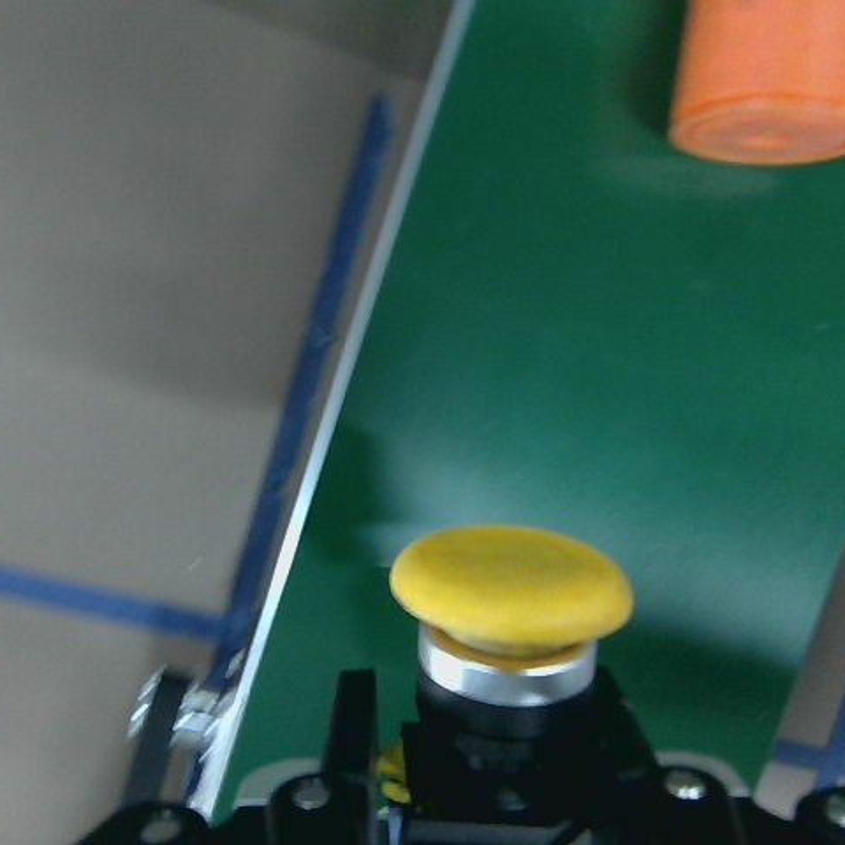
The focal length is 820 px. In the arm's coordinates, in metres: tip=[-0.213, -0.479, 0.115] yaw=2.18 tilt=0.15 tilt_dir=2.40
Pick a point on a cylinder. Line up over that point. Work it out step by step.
Cylinder: at (780, 78)
Spot straight below the gripper: (471, 718)
Error right in the picture ~ 0.071 m
Error up in the picture ~ 0.128 m
Picture right, in the arm's axes = (cos(yaw), sin(yaw)) = (cos(2.18), sin(2.18)) = (-0.572, 0.820)
Picture up, in the arm's axes = (-sin(yaw), cos(yaw)) = (-0.820, -0.572)
Move = error right * picture right + error up * picture up = 0.071 * (-0.572, 0.820) + 0.128 * (-0.820, -0.572) = (-0.146, -0.015) m
Target = tip + move = (-0.213, -0.479) + (-0.146, -0.015) = (-0.359, -0.494) m
Distance to move = sqrt((-0.146)**2 + (-0.015)**2) = 0.147 m
Lined up to begin with (within 0.02 m)? 0.147 >= 0.02, so no
